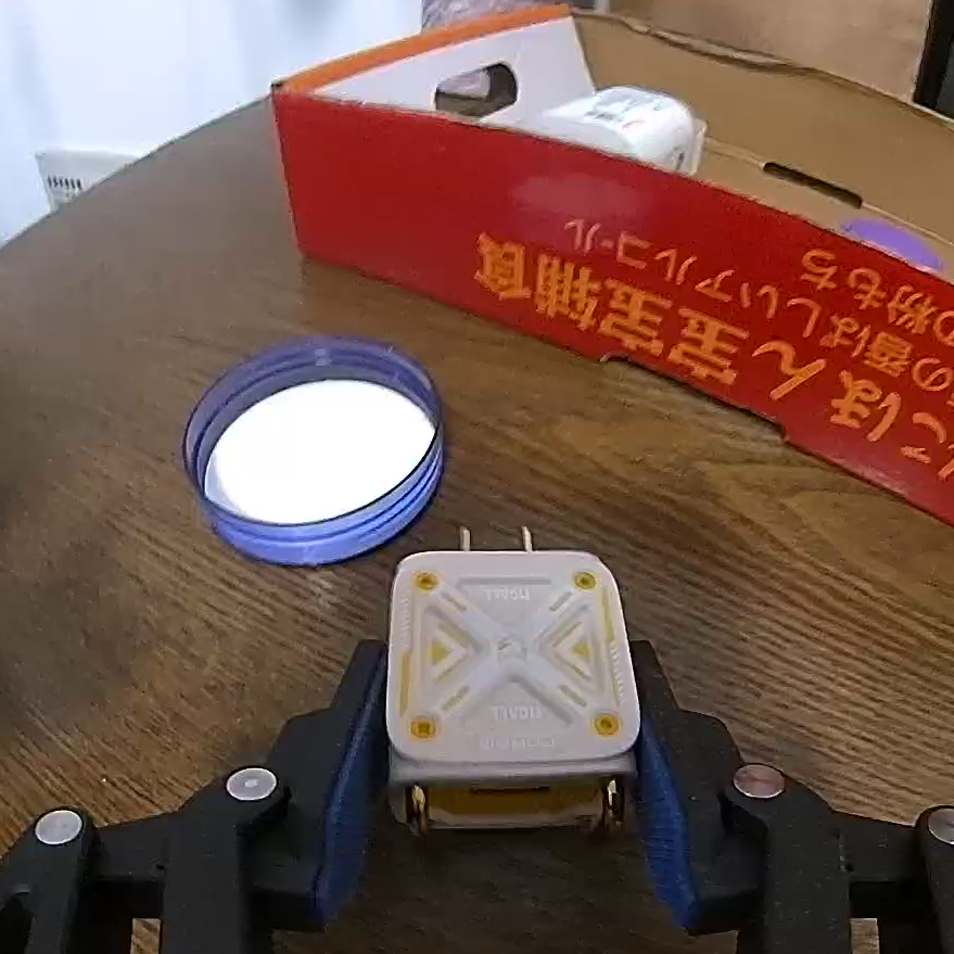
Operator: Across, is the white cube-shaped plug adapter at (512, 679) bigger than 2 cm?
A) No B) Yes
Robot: B) Yes
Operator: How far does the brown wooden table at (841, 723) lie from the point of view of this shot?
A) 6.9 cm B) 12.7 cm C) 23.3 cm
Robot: B) 12.7 cm
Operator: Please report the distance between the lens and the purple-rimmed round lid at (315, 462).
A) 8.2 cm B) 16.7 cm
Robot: B) 16.7 cm
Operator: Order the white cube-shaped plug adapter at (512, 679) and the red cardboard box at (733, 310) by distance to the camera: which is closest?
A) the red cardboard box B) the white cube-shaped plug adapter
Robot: B) the white cube-shaped plug adapter
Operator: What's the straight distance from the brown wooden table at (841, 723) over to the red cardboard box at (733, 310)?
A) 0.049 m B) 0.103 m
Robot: B) 0.103 m
